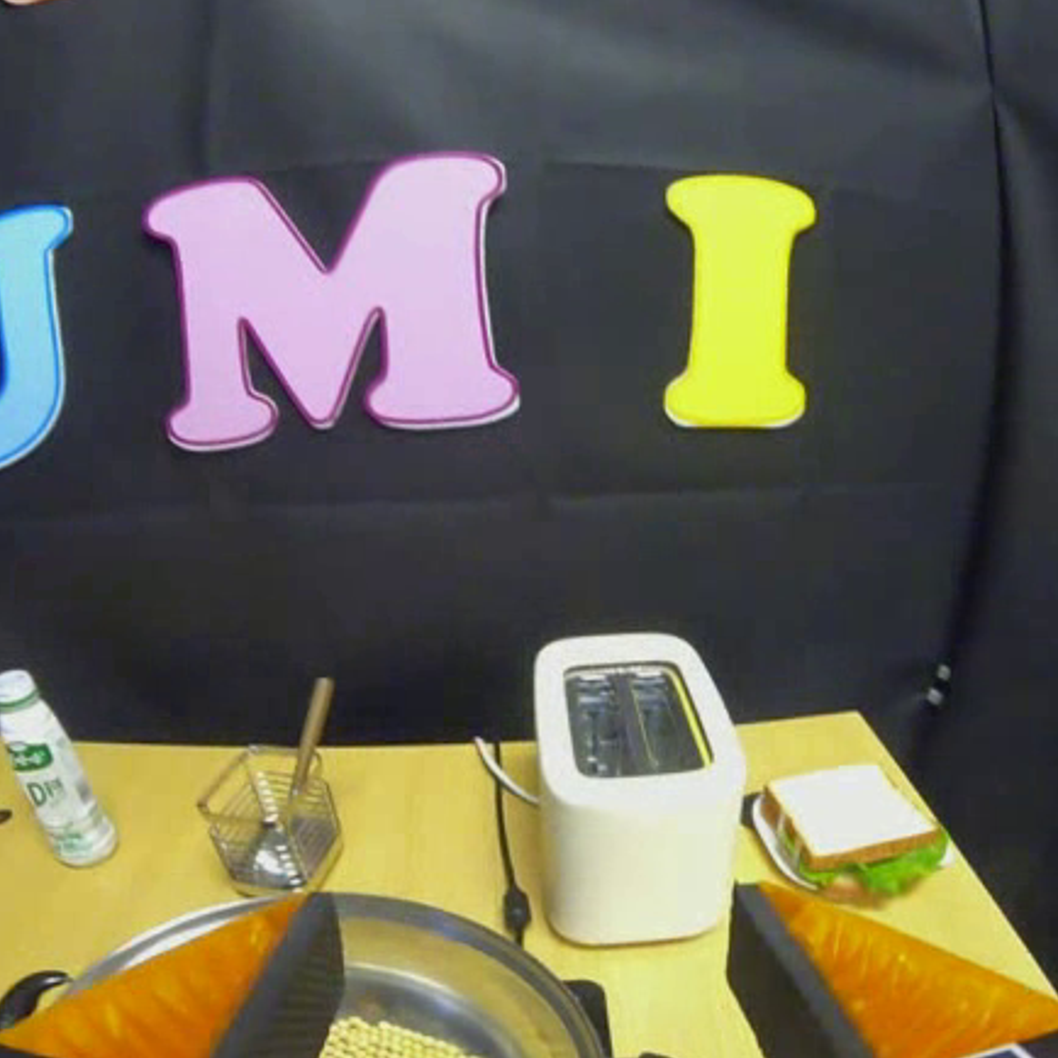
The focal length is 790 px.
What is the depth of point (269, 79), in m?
0.686
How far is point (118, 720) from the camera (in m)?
0.886
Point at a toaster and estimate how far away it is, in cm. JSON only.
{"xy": [635, 786], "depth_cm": 43.6}
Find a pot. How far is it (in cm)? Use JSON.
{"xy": [522, 1029], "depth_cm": 32.2}
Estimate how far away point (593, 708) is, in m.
0.534
